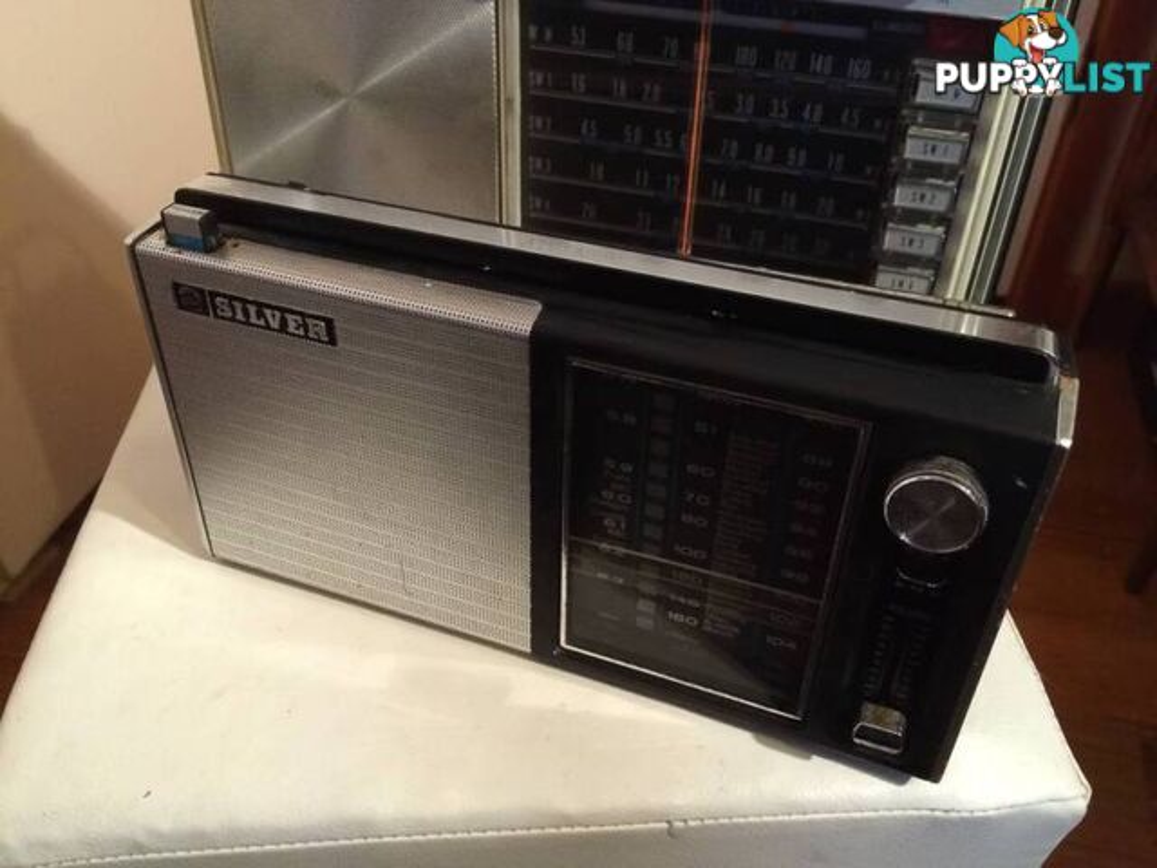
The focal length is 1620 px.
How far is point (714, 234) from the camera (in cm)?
46.6
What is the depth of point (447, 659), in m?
0.475
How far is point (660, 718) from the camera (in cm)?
45.7
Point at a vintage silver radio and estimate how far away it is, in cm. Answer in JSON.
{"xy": [615, 451], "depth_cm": 42.1}
